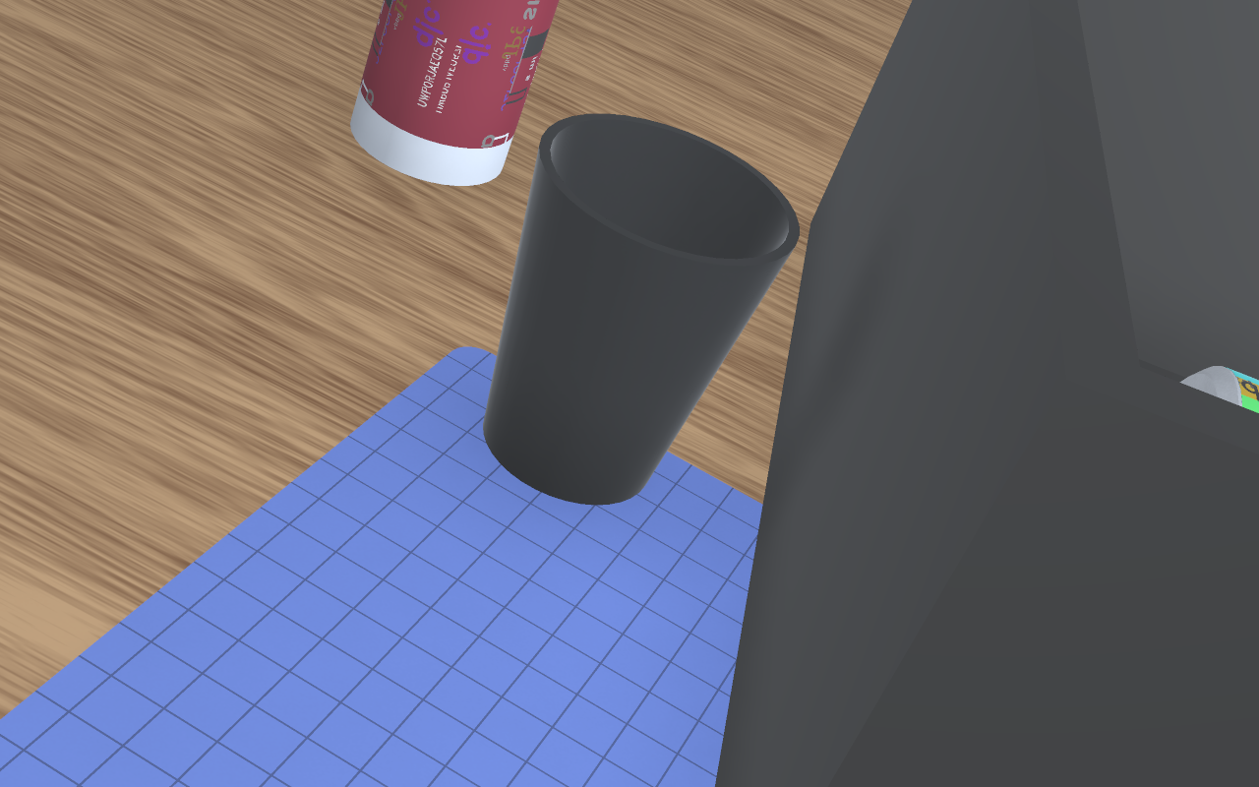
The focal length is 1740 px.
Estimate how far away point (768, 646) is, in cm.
40.6
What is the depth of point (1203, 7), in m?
0.584
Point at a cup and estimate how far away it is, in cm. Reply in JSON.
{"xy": [625, 299], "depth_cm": 42.8}
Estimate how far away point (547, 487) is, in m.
0.471
